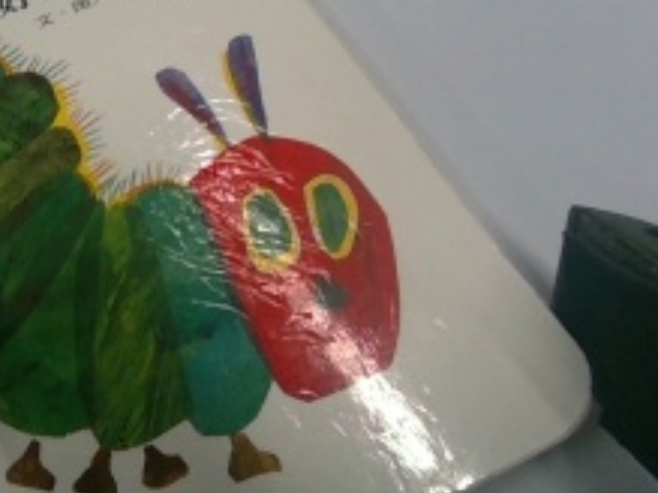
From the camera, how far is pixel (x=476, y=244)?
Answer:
96 mm
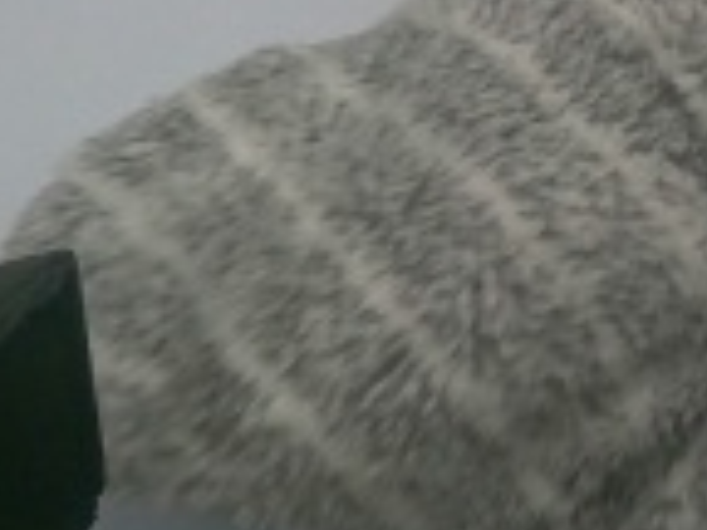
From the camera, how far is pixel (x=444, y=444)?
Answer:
114 mm
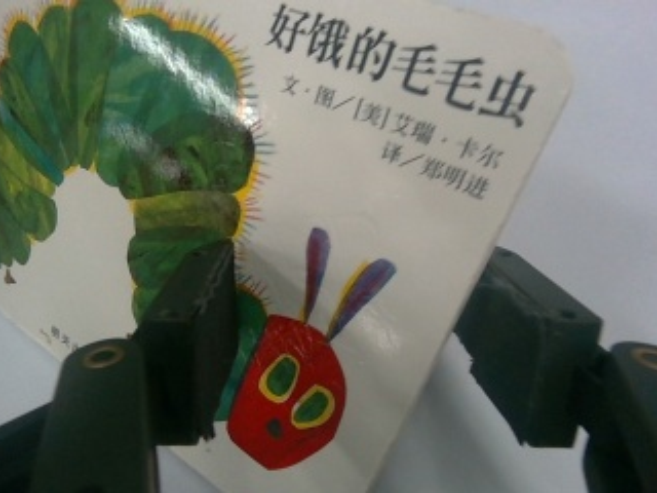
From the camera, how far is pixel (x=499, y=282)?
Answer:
82 mm
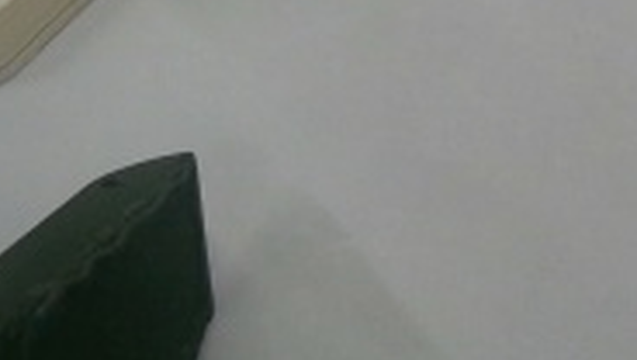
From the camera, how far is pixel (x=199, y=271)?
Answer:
101 mm
